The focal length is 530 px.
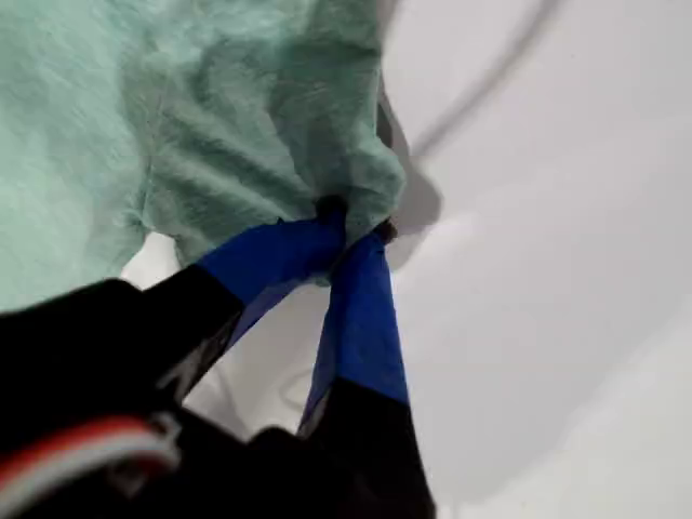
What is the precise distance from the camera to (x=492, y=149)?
161 mm

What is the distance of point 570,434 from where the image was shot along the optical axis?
217 mm

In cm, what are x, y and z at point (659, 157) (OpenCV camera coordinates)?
(9.1, -2.9, 15.3)

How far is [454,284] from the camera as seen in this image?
18.9 cm

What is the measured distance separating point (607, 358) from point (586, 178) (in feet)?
0.236

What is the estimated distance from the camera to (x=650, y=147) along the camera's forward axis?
0.153m

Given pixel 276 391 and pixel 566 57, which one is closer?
pixel 566 57

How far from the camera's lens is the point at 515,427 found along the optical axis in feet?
0.725

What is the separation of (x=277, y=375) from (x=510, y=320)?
0.104 meters

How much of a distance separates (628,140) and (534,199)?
1.18 inches

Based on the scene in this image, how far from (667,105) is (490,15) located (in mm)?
54

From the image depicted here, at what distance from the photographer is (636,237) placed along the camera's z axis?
16.7 centimetres

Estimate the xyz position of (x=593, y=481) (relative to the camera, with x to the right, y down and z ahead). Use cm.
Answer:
(10.8, 9.5, 23.0)

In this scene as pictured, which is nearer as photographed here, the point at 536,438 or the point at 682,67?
the point at 682,67

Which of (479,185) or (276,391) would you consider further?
(276,391)

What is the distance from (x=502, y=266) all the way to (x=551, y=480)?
4.50 inches

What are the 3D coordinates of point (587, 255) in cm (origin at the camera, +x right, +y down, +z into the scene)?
(8.0, -0.1, 17.4)

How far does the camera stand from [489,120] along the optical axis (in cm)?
15.7

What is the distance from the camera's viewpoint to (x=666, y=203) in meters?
0.160

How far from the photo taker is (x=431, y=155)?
16.6cm
